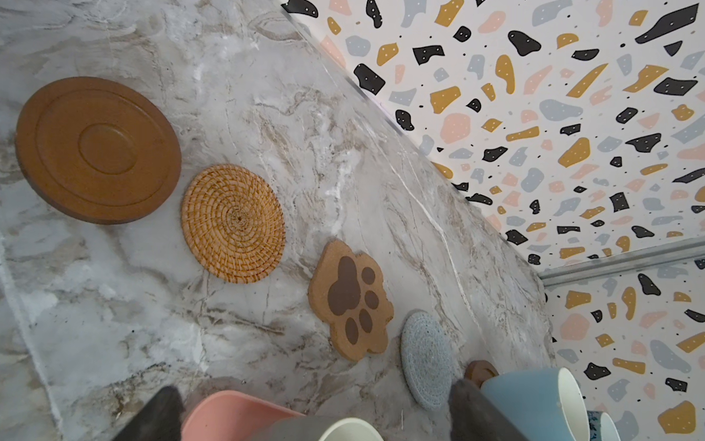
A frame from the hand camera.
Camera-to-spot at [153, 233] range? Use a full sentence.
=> The z-distance from the camera to the spot at [153, 233] is 0.264 metres.
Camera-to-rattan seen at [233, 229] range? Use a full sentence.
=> The z-distance from the camera to the rattan seen at [233, 229] is 0.313 metres.
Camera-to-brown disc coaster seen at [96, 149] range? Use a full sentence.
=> The z-distance from the camera to the brown disc coaster seen at [96, 149] is 0.242 metres.
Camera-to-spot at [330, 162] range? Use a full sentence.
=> The z-distance from the camera to the spot at [330, 162] is 0.451 metres.
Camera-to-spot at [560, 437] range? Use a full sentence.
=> The z-distance from the camera to the spot at [560, 437] is 0.450 metres.
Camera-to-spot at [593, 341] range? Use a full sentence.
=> The z-distance from the camera to the spot at [593, 341] is 0.832 metres.
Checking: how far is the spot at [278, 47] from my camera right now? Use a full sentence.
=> Measured from the camera, the spot at [278, 47] is 0.442 metres away.
